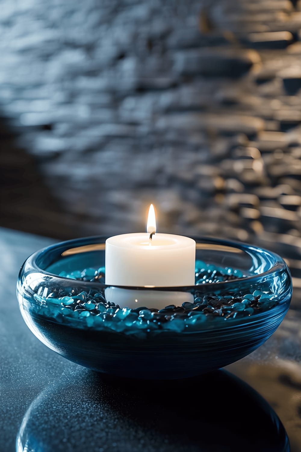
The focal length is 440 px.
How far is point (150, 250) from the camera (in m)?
0.38
